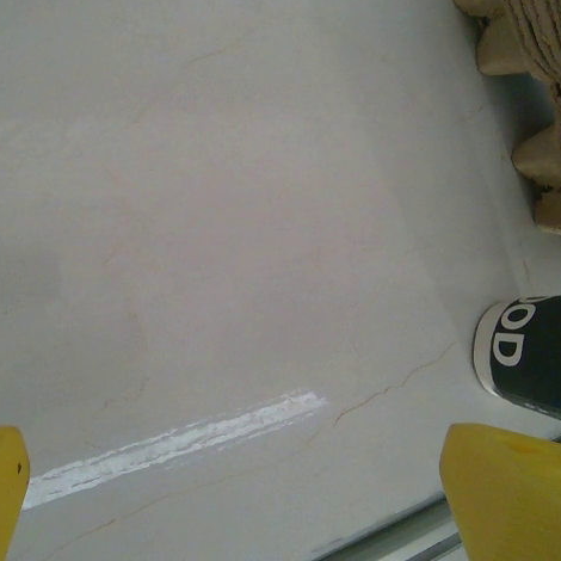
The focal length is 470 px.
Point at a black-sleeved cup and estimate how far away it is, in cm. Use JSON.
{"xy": [540, 357], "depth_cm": 23.9}
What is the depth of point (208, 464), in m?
0.21
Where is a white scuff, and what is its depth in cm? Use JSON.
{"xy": [78, 476], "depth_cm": 19.2}
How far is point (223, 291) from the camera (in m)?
0.22
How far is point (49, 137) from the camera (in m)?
0.19
